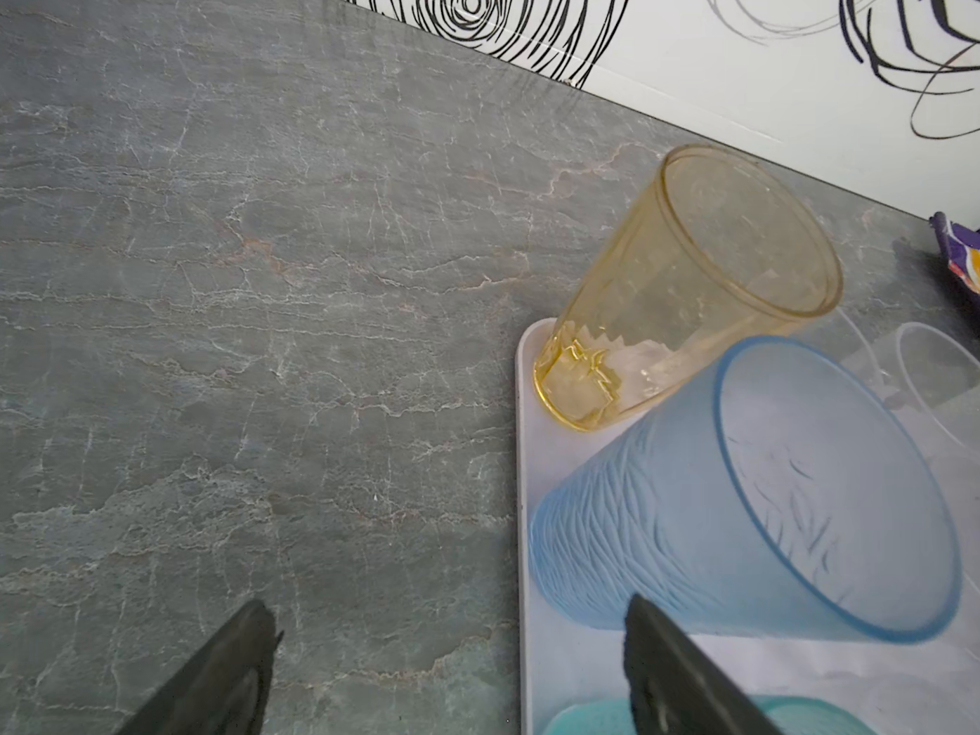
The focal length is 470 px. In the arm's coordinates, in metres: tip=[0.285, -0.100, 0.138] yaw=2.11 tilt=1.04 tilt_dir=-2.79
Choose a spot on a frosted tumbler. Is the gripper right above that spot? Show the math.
Frosted tumbler: at (743, 547)
Going straight down, the gripper lands at: (350, 643)
Error right in the picture ≈ 0.078 m
Error up in the picture ≈ 0.017 m
Picture right, in the arm's axes = (cos(yaw), sin(yaw)) = (cos(2.11), sin(2.11)) = (-0.513, 0.858)
Picture up, in the arm's axes = (-sin(yaw), cos(yaw)) = (-0.858, -0.513)
Move = error right × picture right + error up × picture up = 0.078 × (-0.513, 0.858) + 0.017 × (-0.858, -0.513) = (-0.055, 0.058) m
Target = tip + move = (0.285, -0.100) + (-0.055, 0.058) = (0.230, -0.042) m
Distance to move = √((-0.055)² + 0.058²) = 0.080 m
Lined up (within 0.02 m)? 0.080 ≥ 0.02, so no
